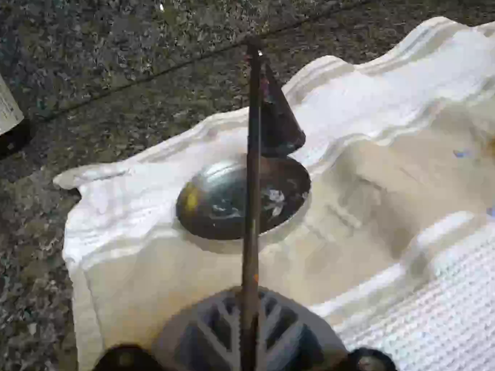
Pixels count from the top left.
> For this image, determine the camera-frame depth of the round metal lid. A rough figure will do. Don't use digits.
Two hundred sixteen millimetres.
